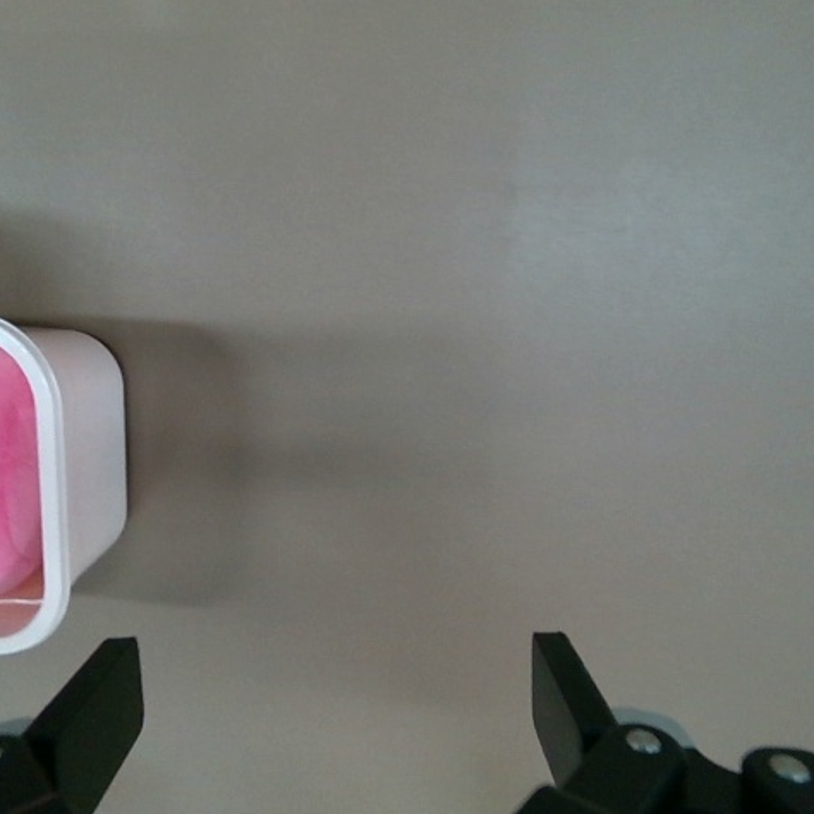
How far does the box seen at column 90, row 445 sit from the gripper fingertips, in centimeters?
37.9
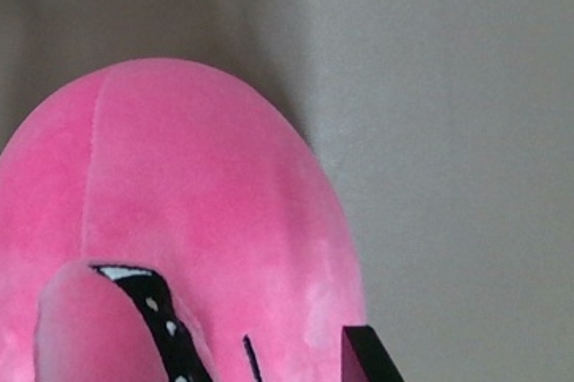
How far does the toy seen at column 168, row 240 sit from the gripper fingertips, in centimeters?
2.6
